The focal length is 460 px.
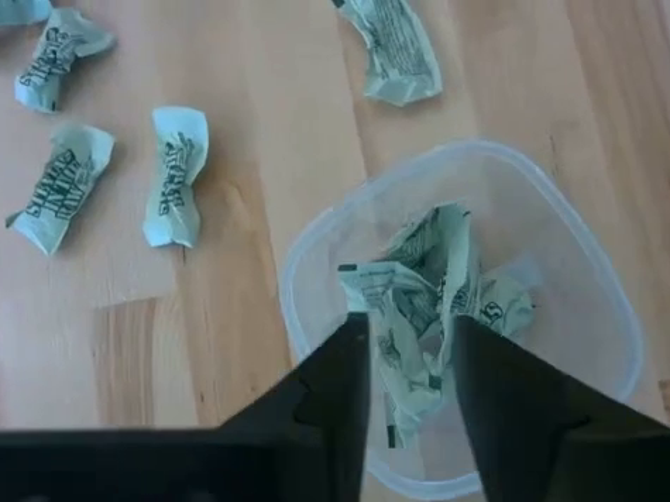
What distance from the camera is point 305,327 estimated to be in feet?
0.602

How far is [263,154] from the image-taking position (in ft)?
0.632

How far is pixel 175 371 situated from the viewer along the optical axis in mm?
194

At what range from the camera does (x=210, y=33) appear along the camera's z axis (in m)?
0.202

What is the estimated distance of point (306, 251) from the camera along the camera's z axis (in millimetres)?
186

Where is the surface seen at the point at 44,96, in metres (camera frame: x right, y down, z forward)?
(-0.124, -0.066, 0.206)

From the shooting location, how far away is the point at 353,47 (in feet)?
0.616

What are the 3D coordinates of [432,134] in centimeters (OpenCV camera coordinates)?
(3.9, -4.6, 17.8)

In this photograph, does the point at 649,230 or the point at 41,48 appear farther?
the point at 41,48

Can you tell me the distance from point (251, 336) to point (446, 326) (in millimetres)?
84

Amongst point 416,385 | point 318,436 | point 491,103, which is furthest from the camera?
point 491,103

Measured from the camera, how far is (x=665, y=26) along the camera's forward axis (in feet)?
0.536

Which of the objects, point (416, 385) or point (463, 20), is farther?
point (463, 20)

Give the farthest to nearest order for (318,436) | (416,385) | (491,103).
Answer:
(491,103), (416,385), (318,436)

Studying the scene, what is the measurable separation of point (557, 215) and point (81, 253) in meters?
0.199

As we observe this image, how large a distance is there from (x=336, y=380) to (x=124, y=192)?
16.7 cm

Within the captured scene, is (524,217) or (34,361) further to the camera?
(34,361)

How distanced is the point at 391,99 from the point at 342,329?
0.364 ft

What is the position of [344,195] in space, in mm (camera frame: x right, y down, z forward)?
(4, -22, 184)

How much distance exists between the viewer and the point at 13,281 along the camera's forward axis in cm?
21.2

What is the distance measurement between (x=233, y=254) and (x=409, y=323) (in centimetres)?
8.2

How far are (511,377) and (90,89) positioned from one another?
0.216 meters

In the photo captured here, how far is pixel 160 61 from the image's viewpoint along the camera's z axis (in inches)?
8.09
